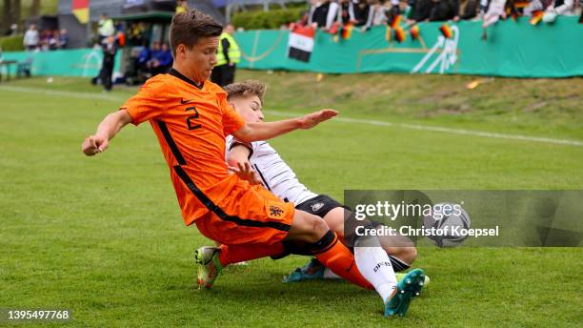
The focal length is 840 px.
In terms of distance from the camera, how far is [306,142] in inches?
608

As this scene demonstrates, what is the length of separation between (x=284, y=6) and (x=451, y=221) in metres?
28.4

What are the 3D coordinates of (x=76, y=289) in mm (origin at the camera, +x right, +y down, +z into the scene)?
(-1412, 823, 5496)

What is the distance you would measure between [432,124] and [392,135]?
2.31m

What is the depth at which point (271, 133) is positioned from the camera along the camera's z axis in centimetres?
538

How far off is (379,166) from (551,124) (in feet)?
21.0

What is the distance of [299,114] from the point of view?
70.7 ft

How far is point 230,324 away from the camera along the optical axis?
4703mm

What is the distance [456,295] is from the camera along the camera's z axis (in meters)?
5.33

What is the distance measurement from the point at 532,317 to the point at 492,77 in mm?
16244

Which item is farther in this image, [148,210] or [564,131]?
[564,131]

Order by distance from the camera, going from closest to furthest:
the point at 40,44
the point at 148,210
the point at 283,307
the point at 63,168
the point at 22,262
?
1. the point at 283,307
2. the point at 22,262
3. the point at 148,210
4. the point at 63,168
5. the point at 40,44

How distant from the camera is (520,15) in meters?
19.4

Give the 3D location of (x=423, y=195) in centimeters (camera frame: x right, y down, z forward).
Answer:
(83, 20, 529)

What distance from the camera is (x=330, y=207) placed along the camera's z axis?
5488mm

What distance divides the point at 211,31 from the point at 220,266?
1.63 meters

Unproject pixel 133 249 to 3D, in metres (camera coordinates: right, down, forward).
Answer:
(-1.28, 0.69, 6.81)

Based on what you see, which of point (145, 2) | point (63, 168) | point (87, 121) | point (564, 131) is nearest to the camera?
point (63, 168)

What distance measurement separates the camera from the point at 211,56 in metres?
5.00

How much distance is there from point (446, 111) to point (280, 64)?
958 centimetres

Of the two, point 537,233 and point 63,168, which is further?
point 63,168

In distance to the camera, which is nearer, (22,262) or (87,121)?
(22,262)

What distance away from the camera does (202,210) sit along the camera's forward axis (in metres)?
4.95
